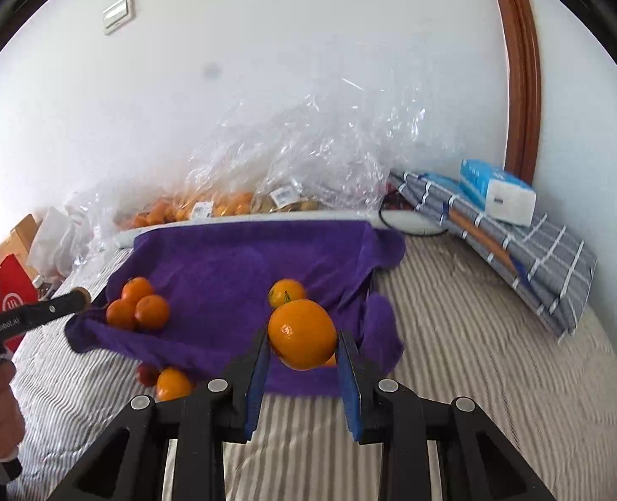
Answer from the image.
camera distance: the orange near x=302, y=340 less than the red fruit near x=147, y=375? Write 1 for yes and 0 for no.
1
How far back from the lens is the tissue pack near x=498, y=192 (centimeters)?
28.0
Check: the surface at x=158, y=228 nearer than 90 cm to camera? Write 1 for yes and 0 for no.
1
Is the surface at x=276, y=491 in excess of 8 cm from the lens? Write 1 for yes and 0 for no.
1
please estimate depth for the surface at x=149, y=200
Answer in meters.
0.459
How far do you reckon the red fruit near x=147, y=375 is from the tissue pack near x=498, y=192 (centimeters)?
45.7
